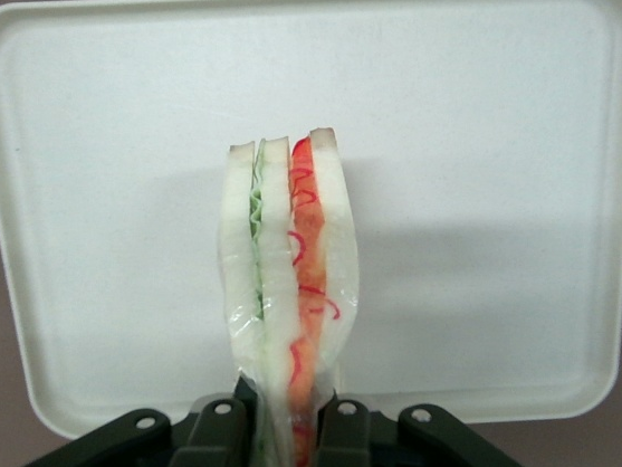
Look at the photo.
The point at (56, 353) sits 285 millimetres from the camera.
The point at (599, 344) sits 276 millimetres from the camera.
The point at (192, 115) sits 257 millimetres from the camera.
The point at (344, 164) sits 260 millimetres from the camera.
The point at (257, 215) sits 142 millimetres from the camera.
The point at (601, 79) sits 249 millimetres from the camera.
